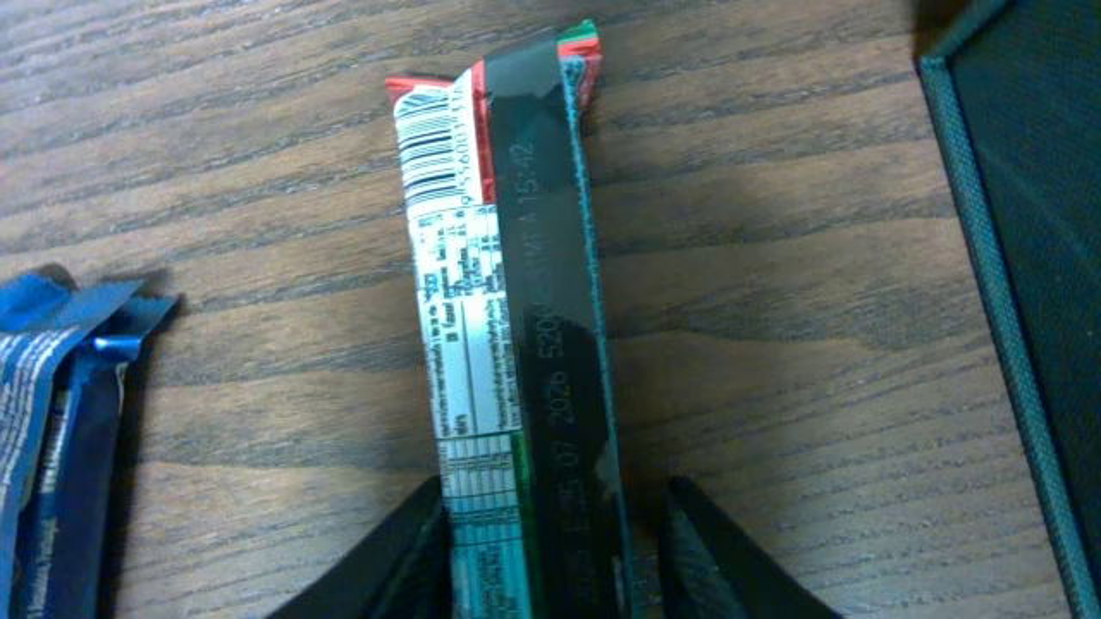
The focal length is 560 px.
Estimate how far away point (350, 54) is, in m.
0.113
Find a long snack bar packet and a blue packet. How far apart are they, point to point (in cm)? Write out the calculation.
Long snack bar packet: at (494, 179), depth ≈ 8.5 cm
Blue packet: at (62, 521), depth ≈ 9.1 cm
Offset in the image plane ≈ 9.1 cm
Depth offset = 9.1 − 8.5 = 0.6 cm
Total distance = √(offset in the image plane² + depth offset²) = √(9.1² + 0.6²) = 9.1 cm
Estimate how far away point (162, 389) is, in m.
0.109
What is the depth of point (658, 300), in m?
0.102
